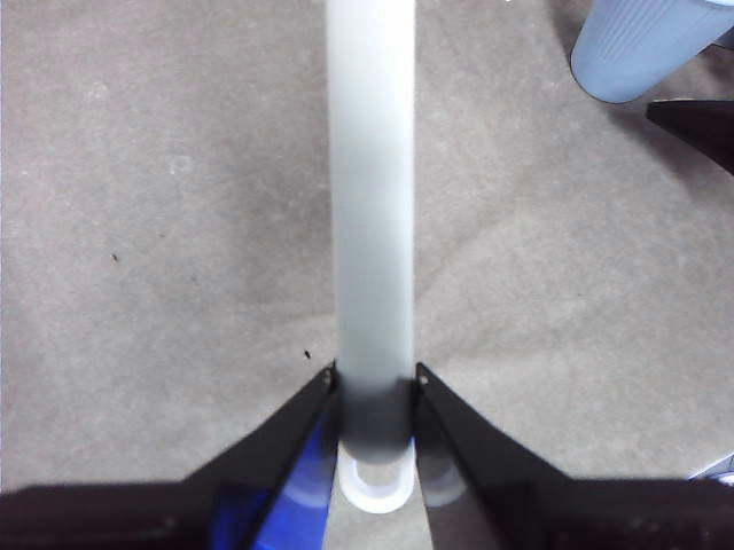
how far away is the spot at (62,360) from the camera in this shot
(in metres) Round it. 0.28 m
Does the camera see the spot at (109,148) at a greater distance than the spot at (429,374)? yes
In terms of distance from the camera, does the spot at (148,110) exceed the spot at (166,447)? yes
From where this photo was taken, how far away is the spot at (491,410)? (in metres) Round it. 0.29 m
What distance separates the spot at (95,316) from the camera? (in metres) Round it. 0.29 m
